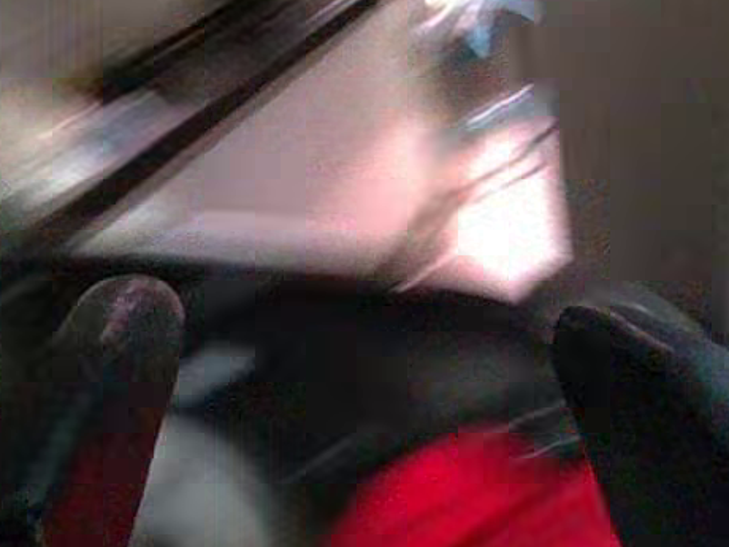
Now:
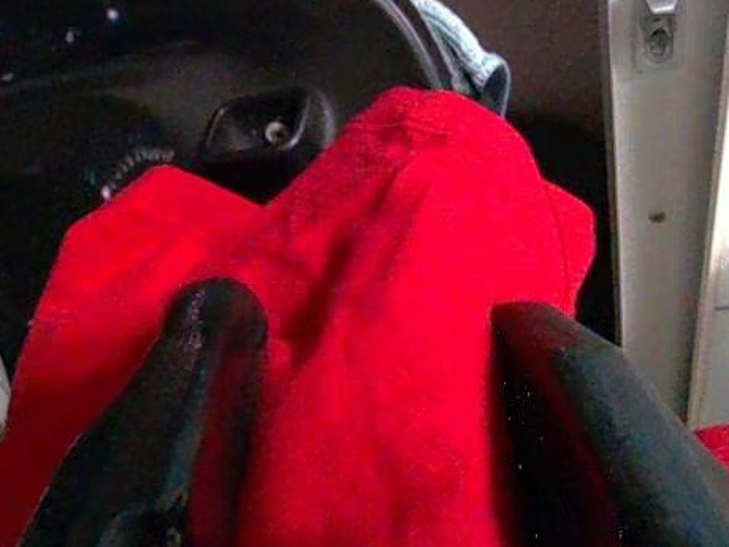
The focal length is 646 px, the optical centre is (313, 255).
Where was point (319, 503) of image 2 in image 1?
out of view
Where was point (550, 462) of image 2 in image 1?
on the gripper
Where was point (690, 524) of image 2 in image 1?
on the gripper
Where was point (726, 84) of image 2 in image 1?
out of view
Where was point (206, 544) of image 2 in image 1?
on the gripper
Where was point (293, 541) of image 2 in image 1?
out of view
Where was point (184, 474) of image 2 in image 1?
on the gripper
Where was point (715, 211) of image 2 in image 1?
out of view
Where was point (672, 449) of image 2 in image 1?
on the gripper
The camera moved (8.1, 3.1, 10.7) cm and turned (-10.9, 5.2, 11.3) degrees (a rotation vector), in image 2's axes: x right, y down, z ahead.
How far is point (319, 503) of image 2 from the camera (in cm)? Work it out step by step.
Same point in image 1: out of view, so can't triangulate
Estimated depth ≈ 7.1 cm
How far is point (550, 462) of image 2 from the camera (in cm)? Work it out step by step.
Same point in image 1: it moves with the camera, so can't triangulate
Estimated depth ≈ 6.9 cm
